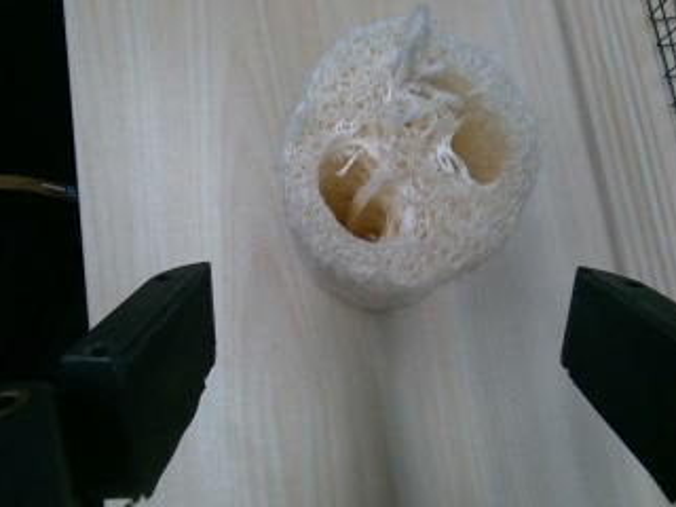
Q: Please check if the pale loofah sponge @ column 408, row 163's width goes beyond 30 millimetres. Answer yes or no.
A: Yes
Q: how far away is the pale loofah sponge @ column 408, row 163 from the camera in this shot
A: Around 4.1 inches
